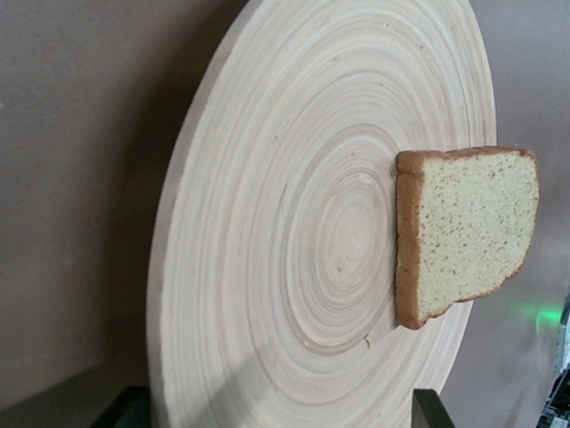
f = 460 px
To touch the bread near (466, 202), the robot must shift its gripper 11.2 centimeters right, 6.5 centimeters up and 14.3 centimeters forward.
